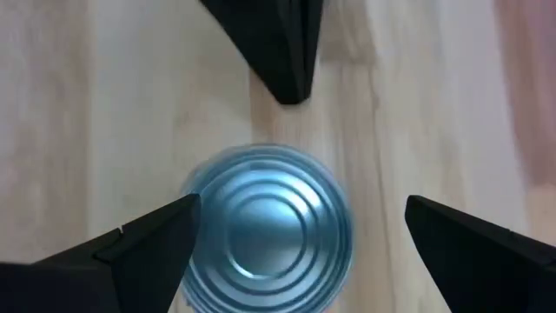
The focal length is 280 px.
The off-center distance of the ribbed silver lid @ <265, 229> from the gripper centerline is 1.7 cm left.
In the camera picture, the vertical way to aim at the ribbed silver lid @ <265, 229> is down.
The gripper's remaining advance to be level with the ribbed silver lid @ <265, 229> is 1.3 cm.
